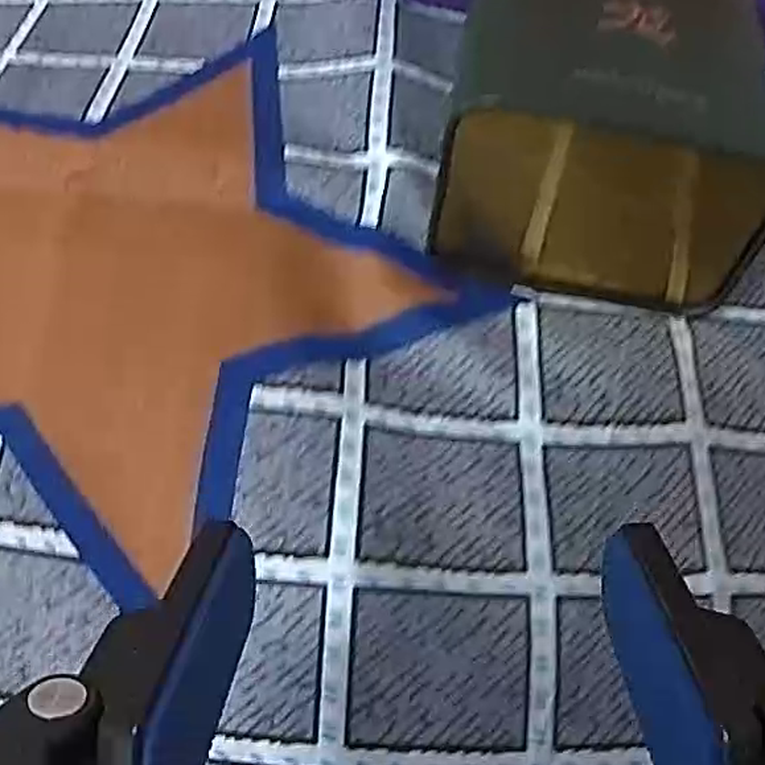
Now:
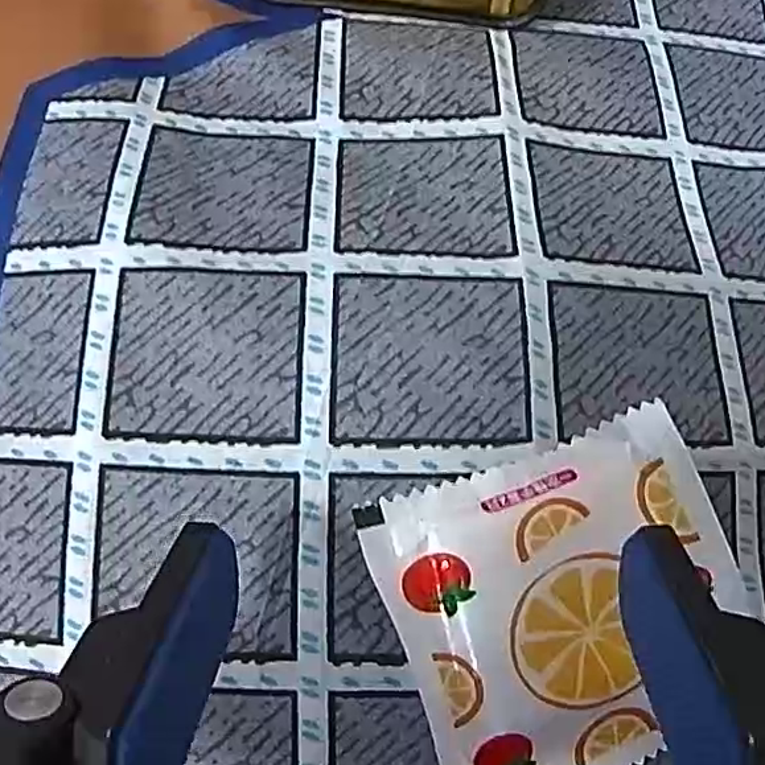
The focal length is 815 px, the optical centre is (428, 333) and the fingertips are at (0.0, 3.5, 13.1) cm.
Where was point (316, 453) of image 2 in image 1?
[541, 758]
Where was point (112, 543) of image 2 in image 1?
out of view
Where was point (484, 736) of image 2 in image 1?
out of view
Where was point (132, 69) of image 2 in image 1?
[332, 351]
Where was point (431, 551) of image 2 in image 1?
out of view
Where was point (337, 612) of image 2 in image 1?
out of view
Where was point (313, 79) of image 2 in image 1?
[514, 376]
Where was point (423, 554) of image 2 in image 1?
out of view
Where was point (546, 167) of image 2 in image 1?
[725, 474]
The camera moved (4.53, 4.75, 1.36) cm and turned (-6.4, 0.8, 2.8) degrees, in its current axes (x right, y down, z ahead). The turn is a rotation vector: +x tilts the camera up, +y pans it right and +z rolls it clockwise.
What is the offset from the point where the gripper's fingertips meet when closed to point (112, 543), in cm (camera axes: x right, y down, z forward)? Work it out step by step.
Match in image 1: out of view, so can't triangulate
Estimated depth ≈ 13.6 cm
Right of the camera ≈ -5.7 cm
Down from the camera ≈ 3.8 cm
Offset = (right, down, depth) − fingertips = (-5.7, 3.8, 13.6) − (0.0, 3.5, 13.1) = (-5.7, 0.3, 0.5) cm
Would closing now pinch that exact spot? no
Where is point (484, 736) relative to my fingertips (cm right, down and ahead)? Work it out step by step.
Match in image 1: out of view, so can't triangulate
Estimated depth ≈ 12.7 cm
Right of the camera ≈ 0.9 cm
Down from the camera ≈ 6.9 cm
Offset = (right, down, depth) − fingertips = (0.9, 6.9, 12.7) − (0.0, 3.5, 13.1) = (0.9, 3.4, -0.4) cm
Would closing now pinch that exact spot? no
